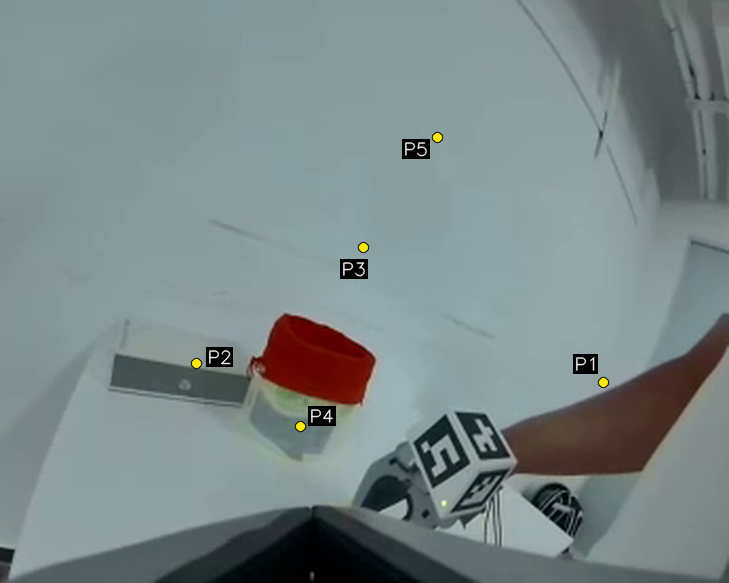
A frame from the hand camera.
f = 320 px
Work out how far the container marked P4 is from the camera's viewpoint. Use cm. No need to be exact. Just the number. 43
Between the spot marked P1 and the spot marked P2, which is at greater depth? spot marked P1
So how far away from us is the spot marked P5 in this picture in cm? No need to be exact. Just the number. 79
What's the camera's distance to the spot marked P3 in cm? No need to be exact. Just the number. 74
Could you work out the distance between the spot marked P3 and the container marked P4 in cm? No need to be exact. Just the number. 44
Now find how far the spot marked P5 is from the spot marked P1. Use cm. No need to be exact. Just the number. 216
